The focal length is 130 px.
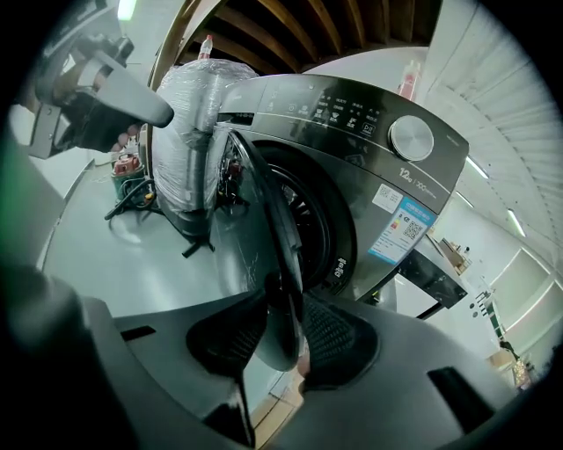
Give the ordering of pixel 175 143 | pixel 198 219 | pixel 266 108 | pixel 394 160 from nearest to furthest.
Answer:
1. pixel 394 160
2. pixel 266 108
3. pixel 175 143
4. pixel 198 219

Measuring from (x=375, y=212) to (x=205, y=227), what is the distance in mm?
886

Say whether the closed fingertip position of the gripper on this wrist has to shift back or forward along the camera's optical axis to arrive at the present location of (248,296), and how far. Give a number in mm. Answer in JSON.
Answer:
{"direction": "back", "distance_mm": 30}

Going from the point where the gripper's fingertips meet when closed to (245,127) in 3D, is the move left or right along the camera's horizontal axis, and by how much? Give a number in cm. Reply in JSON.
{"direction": "left", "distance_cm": 8.1}

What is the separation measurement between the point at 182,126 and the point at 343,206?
30.90 inches

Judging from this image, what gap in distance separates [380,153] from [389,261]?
181mm

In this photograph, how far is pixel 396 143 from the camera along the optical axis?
0.128 metres

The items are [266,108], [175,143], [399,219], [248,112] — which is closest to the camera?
[399,219]

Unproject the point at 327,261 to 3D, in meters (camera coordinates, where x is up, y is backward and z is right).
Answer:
(-0.078, -0.281, 0.096)

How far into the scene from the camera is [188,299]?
1.785ft

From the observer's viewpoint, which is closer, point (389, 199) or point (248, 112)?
point (389, 199)

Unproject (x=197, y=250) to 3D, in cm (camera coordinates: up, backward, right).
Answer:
(-15.5, -77.1, -56.5)

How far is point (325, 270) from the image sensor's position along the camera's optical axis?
29.1cm

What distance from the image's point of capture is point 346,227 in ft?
0.738

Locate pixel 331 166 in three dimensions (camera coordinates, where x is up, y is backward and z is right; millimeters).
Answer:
(96, -198, 75)

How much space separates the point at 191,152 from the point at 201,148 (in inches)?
2.02

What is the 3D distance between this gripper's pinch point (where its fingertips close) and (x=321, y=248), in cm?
19.4

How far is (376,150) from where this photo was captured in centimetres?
15.5

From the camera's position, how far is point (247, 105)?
0.237 meters

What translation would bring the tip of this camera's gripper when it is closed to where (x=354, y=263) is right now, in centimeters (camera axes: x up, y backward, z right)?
(-1.8, -12.8, 14.1)

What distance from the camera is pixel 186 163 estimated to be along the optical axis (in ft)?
1.803

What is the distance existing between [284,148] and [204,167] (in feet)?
1.953

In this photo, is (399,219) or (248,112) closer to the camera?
(399,219)

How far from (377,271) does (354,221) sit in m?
0.112

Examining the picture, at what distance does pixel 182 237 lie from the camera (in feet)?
2.652

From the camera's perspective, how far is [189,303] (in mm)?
532

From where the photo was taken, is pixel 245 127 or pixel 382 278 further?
pixel 245 127
